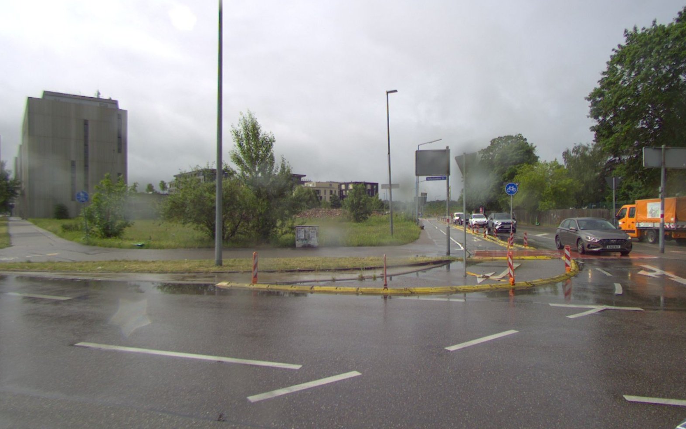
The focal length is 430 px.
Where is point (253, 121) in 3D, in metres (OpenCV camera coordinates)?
(-4.39, -4.35, 20.99)

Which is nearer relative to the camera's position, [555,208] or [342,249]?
[342,249]

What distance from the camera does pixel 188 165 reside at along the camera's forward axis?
2131 cm

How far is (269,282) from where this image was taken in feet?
34.3

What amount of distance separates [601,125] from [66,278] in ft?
166

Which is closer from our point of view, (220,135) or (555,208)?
(220,135)

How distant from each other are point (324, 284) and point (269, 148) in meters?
11.7

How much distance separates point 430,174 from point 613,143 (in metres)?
31.7

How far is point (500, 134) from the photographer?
79.6 metres

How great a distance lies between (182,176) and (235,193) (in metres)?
2.68

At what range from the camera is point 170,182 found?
69.5 feet

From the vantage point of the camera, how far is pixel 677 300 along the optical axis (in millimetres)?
8054

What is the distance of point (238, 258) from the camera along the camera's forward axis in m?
15.8

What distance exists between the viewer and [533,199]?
190 feet

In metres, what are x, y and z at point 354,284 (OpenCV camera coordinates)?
(0.28, 1.58, 10.19)

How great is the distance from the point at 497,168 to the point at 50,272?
66708 mm

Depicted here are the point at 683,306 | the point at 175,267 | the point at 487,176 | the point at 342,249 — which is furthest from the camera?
the point at 487,176

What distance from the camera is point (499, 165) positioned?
68.0 m

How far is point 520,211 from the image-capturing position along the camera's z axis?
6636 cm

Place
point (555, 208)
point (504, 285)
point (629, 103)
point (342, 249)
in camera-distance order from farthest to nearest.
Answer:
point (555, 208)
point (629, 103)
point (342, 249)
point (504, 285)

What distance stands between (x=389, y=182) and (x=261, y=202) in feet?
23.3

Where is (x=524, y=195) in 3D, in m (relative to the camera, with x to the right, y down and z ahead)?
(23.55, -2.38, 56.09)

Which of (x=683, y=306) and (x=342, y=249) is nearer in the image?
(x=683, y=306)
